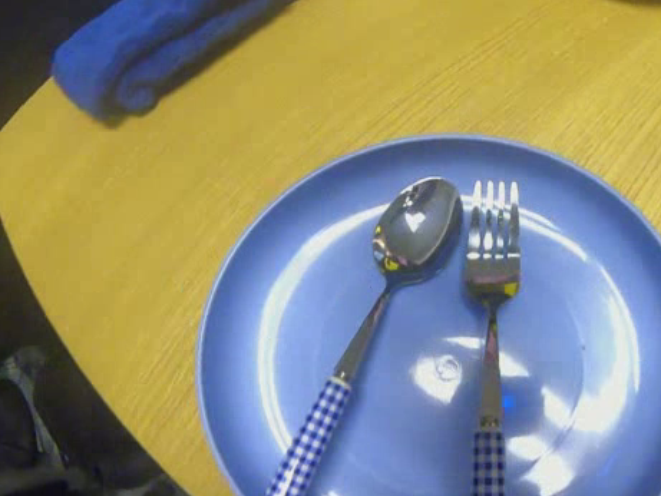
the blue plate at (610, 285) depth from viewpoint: 171 millimetres
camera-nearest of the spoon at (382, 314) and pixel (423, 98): the spoon at (382, 314)
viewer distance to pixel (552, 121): 228 millimetres
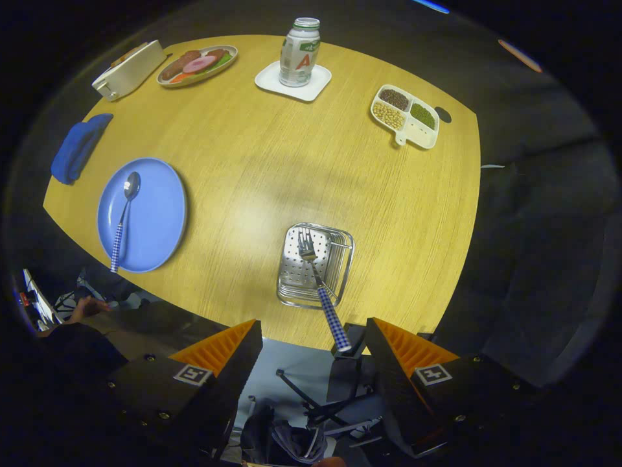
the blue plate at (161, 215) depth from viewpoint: 283 millimetres
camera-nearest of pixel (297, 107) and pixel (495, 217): pixel (297, 107)
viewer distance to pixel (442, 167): 352 millimetres
